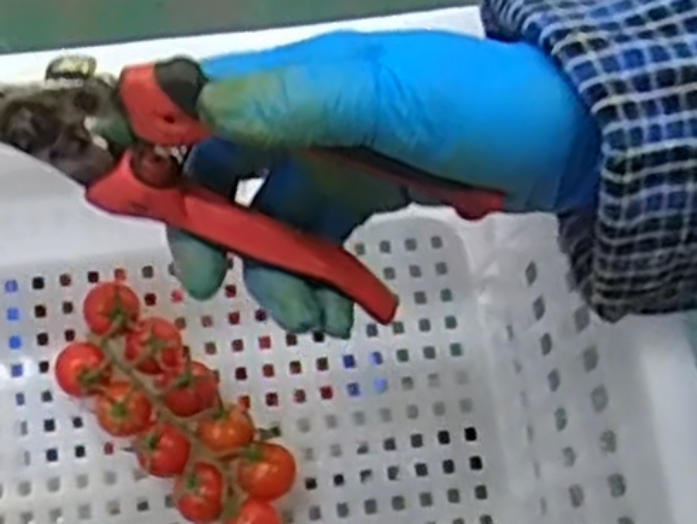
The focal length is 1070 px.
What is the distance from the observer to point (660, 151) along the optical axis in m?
0.285

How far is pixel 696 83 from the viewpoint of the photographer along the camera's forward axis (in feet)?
0.940

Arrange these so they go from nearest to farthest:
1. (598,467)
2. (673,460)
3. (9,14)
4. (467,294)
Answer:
(673,460), (598,467), (467,294), (9,14)

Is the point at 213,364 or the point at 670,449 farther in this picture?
the point at 213,364

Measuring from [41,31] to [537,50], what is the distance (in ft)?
4.775

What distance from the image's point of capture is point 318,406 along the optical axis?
48.7 centimetres

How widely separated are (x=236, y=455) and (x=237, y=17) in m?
1.349

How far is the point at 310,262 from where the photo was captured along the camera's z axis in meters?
0.329

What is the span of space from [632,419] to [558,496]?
0.083 metres

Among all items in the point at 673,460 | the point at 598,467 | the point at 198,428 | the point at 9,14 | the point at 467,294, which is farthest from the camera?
the point at 9,14

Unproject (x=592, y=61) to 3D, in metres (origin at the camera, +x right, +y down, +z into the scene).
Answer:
(0.063, -0.052, 0.286)

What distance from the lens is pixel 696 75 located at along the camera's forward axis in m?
0.287

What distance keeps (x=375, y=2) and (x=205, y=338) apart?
4.235ft

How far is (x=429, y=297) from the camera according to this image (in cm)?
50.9

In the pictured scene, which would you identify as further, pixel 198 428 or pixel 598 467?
pixel 198 428

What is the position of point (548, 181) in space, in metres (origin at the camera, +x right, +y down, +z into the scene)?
(0.056, -0.023, 0.307)

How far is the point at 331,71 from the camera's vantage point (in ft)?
0.911

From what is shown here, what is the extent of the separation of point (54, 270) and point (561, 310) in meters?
0.231

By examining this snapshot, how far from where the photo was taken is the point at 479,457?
48.8 centimetres

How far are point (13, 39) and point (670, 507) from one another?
1465mm

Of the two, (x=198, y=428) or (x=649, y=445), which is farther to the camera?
(x=198, y=428)

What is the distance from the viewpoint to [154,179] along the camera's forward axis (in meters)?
0.307

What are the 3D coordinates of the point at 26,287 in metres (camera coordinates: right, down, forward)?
(-0.149, 0.012, 0.486)
